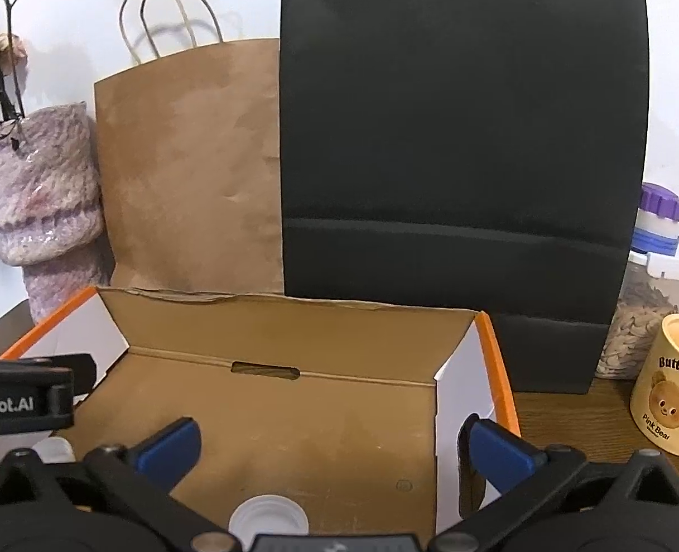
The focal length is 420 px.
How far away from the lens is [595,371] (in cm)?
30.8

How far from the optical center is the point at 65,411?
10.5 centimetres

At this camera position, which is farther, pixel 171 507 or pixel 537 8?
pixel 537 8

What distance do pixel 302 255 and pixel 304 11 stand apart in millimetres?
172

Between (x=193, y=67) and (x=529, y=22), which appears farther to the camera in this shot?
(x=193, y=67)

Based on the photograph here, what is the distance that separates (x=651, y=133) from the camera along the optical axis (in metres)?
0.309

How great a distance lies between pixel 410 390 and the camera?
30.6cm

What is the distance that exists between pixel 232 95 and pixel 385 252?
0.178 m

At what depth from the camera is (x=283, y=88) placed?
0.254 m

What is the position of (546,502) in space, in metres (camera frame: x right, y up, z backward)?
(0.040, -0.042, -0.063)

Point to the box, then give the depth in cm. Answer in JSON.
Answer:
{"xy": [500, 367], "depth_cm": 21.6}

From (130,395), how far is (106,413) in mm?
27

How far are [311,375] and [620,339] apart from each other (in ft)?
0.866

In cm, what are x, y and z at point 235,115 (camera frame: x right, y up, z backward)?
(-8.3, 13.2, -31.1)

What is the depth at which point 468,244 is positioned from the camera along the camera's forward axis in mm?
273

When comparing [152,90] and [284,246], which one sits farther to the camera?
[152,90]

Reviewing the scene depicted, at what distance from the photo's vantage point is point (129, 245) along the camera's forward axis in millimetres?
380

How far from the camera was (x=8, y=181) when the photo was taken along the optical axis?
0.955 feet
